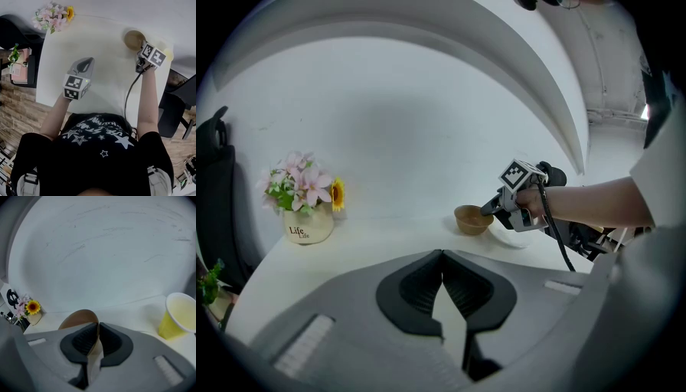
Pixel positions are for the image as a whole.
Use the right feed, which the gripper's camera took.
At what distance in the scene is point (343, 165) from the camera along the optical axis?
0.799 ft

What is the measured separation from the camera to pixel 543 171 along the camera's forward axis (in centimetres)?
62.0

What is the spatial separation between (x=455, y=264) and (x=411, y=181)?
0.934 feet

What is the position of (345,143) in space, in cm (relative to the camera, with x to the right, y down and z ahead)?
(-24.3, -13.4, 23.0)

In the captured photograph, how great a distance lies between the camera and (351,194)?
27.3 cm

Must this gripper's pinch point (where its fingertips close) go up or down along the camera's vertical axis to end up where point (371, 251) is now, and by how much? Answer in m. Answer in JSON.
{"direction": "down", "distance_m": 0.065}

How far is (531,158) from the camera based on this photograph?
0.571 meters

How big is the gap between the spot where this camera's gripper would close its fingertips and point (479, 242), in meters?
0.215

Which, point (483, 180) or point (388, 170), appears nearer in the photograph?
point (388, 170)

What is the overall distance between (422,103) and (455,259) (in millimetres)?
372

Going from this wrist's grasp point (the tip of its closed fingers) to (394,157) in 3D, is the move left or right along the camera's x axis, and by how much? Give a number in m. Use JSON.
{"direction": "left", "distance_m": 0.135}

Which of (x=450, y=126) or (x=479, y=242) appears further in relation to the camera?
(x=450, y=126)

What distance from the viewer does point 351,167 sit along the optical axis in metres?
0.254

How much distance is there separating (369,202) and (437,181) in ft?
0.706

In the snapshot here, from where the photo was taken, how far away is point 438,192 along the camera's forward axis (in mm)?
380

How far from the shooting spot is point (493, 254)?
0.817 feet

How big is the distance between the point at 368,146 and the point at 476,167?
35.8 cm

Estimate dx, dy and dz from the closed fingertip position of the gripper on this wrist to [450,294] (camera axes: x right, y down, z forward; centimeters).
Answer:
(0.2, 4.1, -2.1)

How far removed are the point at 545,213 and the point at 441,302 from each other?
0.261m

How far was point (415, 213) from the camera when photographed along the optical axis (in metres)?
0.367

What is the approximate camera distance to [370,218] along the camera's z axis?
1.024 feet

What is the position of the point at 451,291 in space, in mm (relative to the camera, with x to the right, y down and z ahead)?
(10, 89, 88)

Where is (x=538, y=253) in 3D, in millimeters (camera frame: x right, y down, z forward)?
(273, 163, 246)

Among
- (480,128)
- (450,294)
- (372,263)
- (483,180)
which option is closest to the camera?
(450,294)

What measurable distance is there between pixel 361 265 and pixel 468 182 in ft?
1.291

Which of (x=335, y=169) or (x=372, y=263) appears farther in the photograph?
(x=335, y=169)

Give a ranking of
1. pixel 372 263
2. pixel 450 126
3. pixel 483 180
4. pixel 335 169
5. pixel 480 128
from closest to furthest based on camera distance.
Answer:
pixel 372 263 → pixel 335 169 → pixel 450 126 → pixel 480 128 → pixel 483 180
